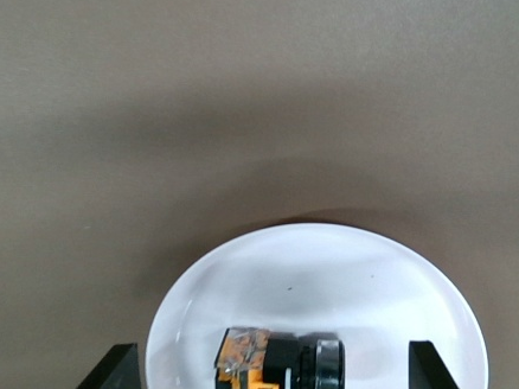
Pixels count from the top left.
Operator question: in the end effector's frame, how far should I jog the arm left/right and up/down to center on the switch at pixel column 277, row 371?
0.2 cm to the left, 4.4 cm down

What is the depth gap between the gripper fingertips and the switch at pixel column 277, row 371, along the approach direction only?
6.5 cm

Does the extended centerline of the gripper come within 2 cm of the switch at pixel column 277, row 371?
no

